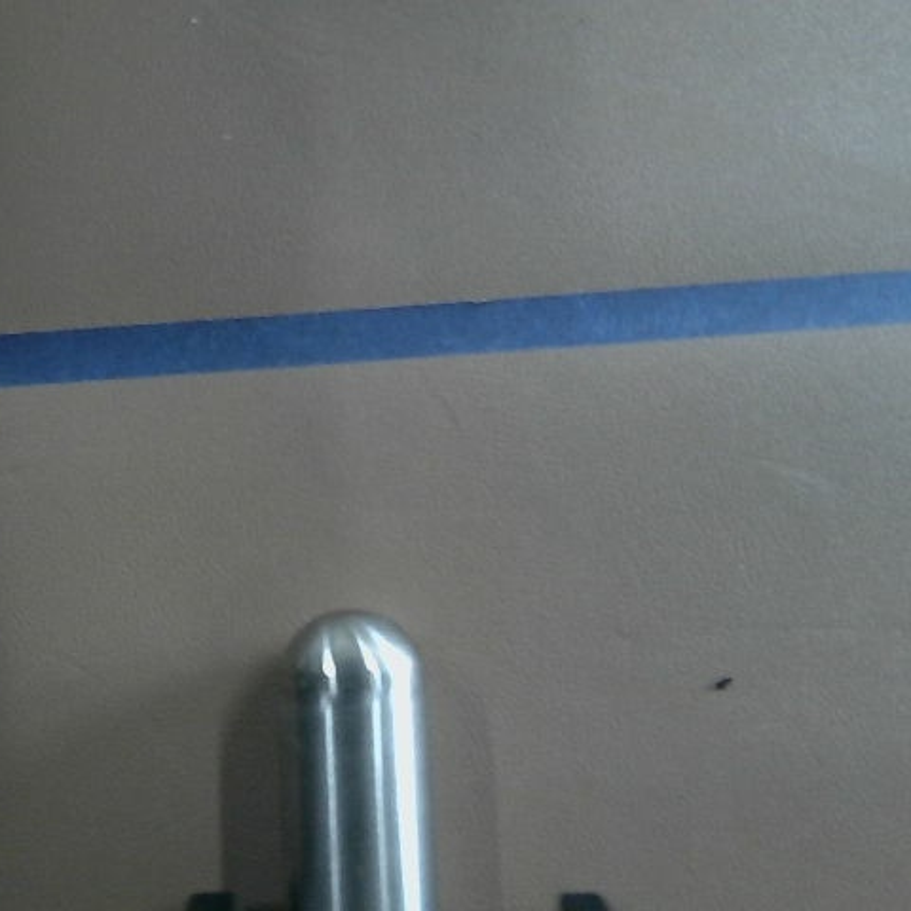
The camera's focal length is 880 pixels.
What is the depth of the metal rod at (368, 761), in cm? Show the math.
True size ≈ 2.1 cm
Endpoints: (296, 763), (423, 761)
Size in the image = √((423 - 296)² + (763 - 761)²) = 127 px
Depth = focal length × true size / size in the image = 880 × 2.1 / 127 = 14.6 cm
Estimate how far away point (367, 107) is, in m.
0.165
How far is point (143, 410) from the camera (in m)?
0.161
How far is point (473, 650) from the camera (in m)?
0.157
